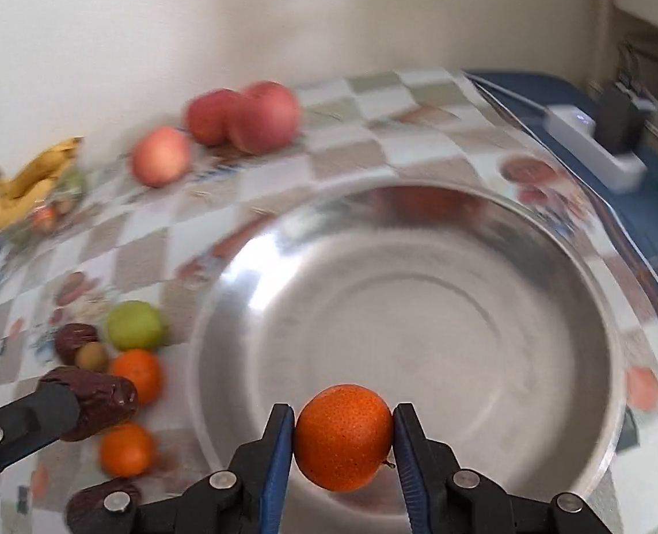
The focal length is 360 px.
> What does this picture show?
A black gripper holds a small orange citrus fruit over a large, shiny round dish on a checked tablecloth, with other fruit to the left and at the back and a white power strip at the right.
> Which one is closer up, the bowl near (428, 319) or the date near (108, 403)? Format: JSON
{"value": "date"}
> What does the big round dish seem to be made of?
Shiny metal, perhaps stainless steel.
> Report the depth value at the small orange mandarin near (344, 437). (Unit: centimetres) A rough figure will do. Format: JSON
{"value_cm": 10}
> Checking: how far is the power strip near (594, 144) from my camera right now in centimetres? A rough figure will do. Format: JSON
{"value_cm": 25}
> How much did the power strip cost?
Can't tell from the photo.
